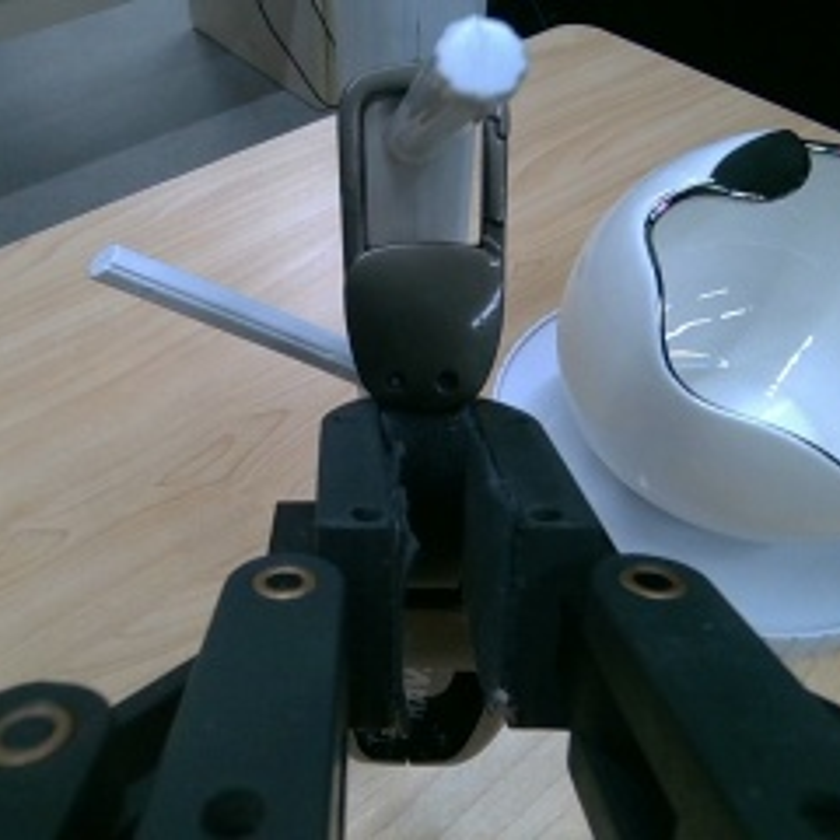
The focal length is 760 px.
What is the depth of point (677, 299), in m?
0.283
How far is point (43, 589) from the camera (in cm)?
27.0
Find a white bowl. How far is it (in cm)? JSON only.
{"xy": [785, 313], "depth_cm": 28.5}
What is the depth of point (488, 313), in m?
0.095
